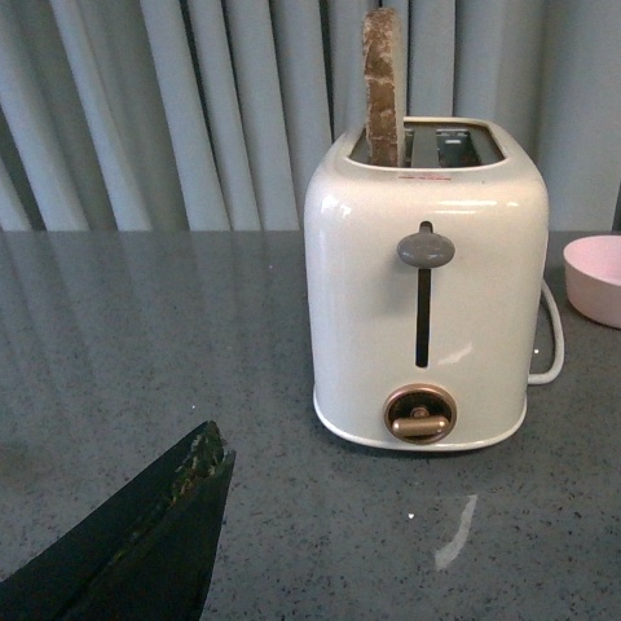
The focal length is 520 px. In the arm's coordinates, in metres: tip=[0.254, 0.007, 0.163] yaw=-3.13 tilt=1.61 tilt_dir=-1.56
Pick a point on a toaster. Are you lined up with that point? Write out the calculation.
Toaster: at (424, 296)
Where the gripper would land if lowered straight down: below the picture
Offset right in the picture ≈ 0.013 m
Offset up in the picture ≈ 0.133 m
Picture right, in the arm's axes = (cos(yaw), sin(yaw)) = (cos(-3.13), sin(-3.13)) = (-1.000, -0.012)
Picture up, in the arm's axes = (-sin(yaw), cos(yaw)) = (0.012, -1.000)
Move = offset right · picture right + offset up · picture up = 0.013 · (-1.000, -0.012) + 0.133 · (0.012, -1.000) = (-0.011, -0.133) m
Goal = tip + move = (0.254, 0.007) + (-0.011, -0.133) = (0.243, -0.126) m
Length of the move = √((-0.011)² + (-0.133)²) = 0.133 m
Lined up (within 0.02 m)? 0.133 ≥ 0.02, so no
